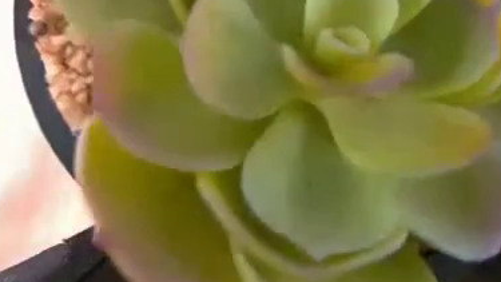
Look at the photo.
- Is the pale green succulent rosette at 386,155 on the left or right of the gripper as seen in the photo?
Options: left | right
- right
